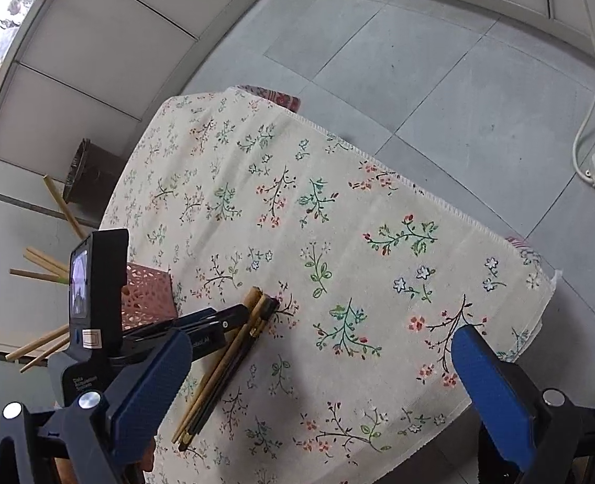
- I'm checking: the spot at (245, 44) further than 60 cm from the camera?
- Yes.
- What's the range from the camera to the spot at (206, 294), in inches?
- The camera sees the spot at (206, 294) at a depth of 13.6 in.
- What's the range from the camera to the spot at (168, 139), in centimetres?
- In camera coordinates, the spot at (168, 139) has a depth of 49.5 cm.
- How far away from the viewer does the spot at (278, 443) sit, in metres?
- The spot at (278, 443) lies at roughly 0.245 m from the camera.
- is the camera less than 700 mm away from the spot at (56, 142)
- No.
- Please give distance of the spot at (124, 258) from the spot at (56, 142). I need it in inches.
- The distance from the spot at (124, 258) to the spot at (56, 142) is 50.3 in.
